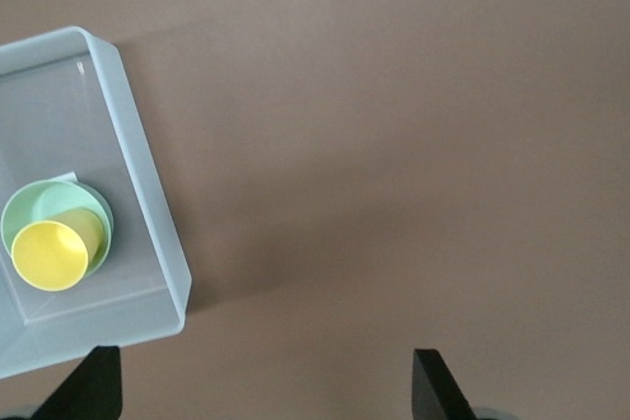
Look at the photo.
Q1. what's the forward distance to the cup from the fingertips along the gripper's pointing direction
(Unit: cm) Number only.
A1. 33.1

Q2. is the cup on the gripper's right side
Reply YES or NO.
A2. NO

